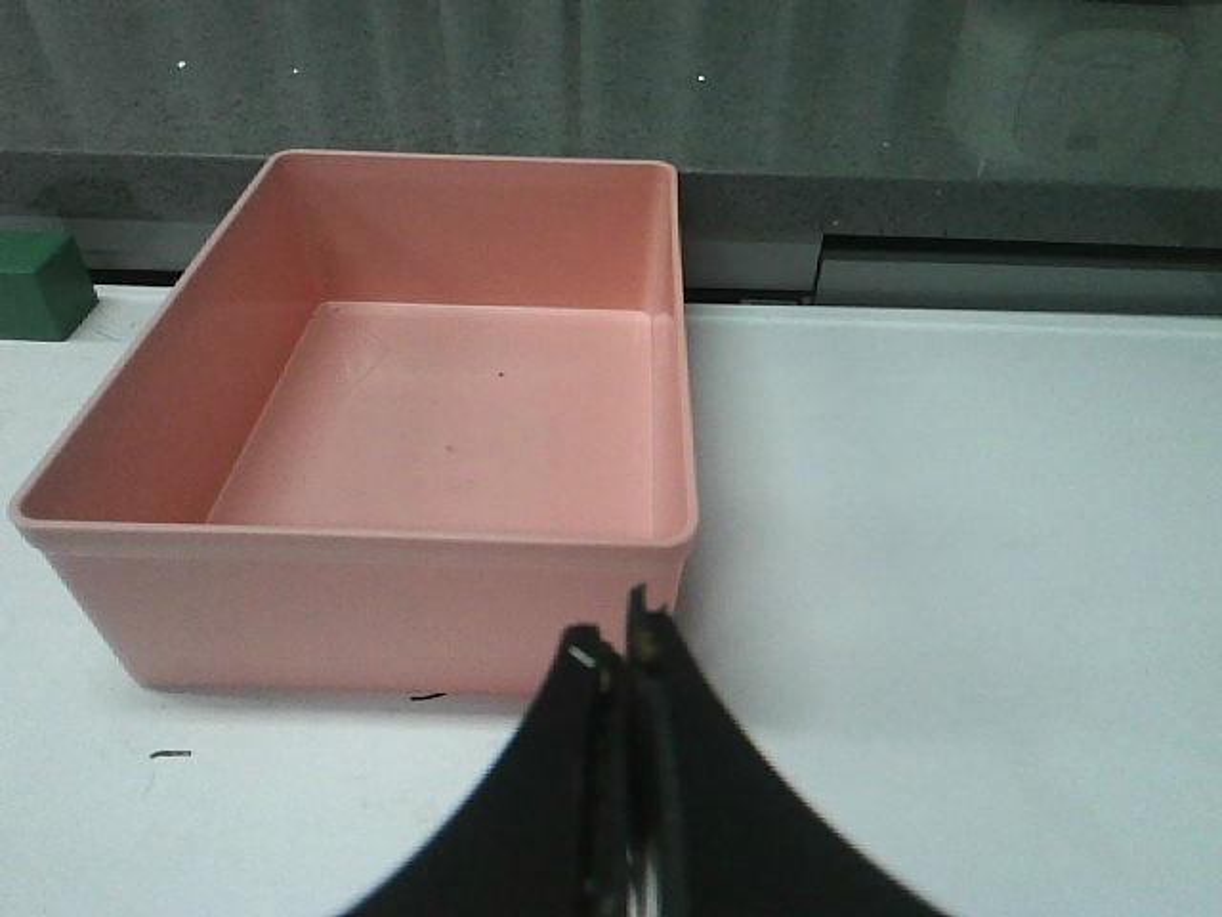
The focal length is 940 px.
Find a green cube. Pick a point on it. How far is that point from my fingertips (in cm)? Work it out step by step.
Where the fingertips would meet: pixel (629, 694), depth ≈ 11.7 cm
Green cube: pixel (48, 297), depth ≈ 56.6 cm
Forward = object depth − fingertip depth = 56.6 − 11.7 = 44.9 cm
Right of the fingertips ≈ -33.5 cm
Down from the fingertips ≈ -11.5 cm
Total distance = √(forward² + right² + down²) = √(44.9² + (-33.5)² + (-11.5)²) = 57.2 cm
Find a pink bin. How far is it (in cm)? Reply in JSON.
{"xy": [388, 449], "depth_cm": 50.1}
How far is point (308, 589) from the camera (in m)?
0.337
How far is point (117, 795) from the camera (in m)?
0.351
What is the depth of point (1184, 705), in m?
0.390
